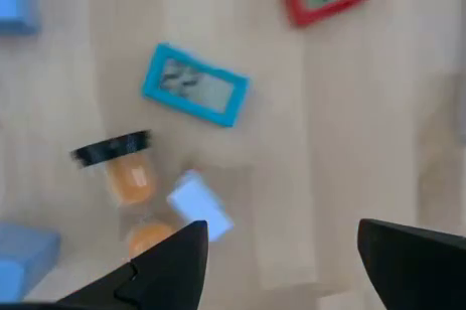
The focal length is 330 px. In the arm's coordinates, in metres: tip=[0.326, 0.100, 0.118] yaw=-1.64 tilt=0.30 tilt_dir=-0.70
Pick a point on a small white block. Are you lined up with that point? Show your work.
Small white block: pixel (199, 204)
Where the gripper would land: (237, 184)
Error right in the image: about -0.028 m
Error up in the image: about -0.003 m
Image right, in the arm's axes = (cos(yaw), sin(yaw)) = (cos(-1.64), sin(-1.64)) = (-0.069, -0.998)
Image up, in the arm's axes = (-sin(yaw), cos(yaw)) = (0.998, -0.069)
Move = error right * image right + error up * image up = -0.028 * (-0.069, -0.998) + (-0.003) * (0.998, -0.069) = (-0.001, 0.028) m
New position = tip + move = (0.326, 0.100) + (-0.001, 0.028) = (0.325, 0.128) m
Distance to move = sqrt((-0.001)^2 + 0.028^2) = 0.028 m
Lined up (within 0.02 m)? 0.028 >= 0.02, so no
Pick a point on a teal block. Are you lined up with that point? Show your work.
Teal block: pixel (195, 85)
Where the gripper would land: (237, 184)
Error right in the image: about -0.030 m
Error up in the image: about 0.067 m
Image right, in the arm's axes = (cos(yaw), sin(yaw)) = (cos(-1.64), sin(-1.64)) = (-0.069, -0.998)
Image up, in the arm's axes = (-sin(yaw), cos(yaw)) = (0.998, -0.069)
Move = error right * image right + error up * image up = -0.030 * (-0.069, -0.998) + 0.067 * (0.998, -0.069) = (0.069, 0.025) m
New position = tip + move = (0.326, 0.100) + (0.069, 0.025) = (0.395, 0.125) m
Distance to move = sqrt(0.069^2 + 0.025^2) = 0.073 m
Lined up (within 0.02 m)? 0.073 >= 0.02, so no
